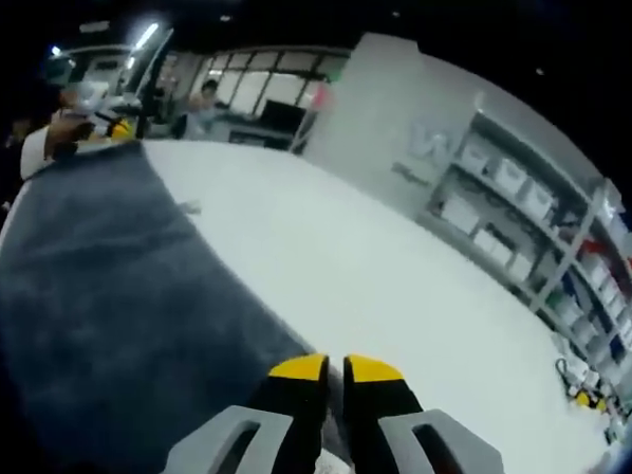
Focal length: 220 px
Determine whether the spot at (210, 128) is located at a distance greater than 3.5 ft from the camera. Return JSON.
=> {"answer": true}
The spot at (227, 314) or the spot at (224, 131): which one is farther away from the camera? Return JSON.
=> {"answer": "spot at (224, 131)"}
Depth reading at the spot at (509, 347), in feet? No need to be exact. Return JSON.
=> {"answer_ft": 1}
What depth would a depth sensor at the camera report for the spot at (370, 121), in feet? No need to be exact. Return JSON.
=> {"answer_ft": 8}
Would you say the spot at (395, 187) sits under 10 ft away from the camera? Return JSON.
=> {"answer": true}
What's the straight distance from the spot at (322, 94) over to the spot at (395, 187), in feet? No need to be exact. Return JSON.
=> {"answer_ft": 5}
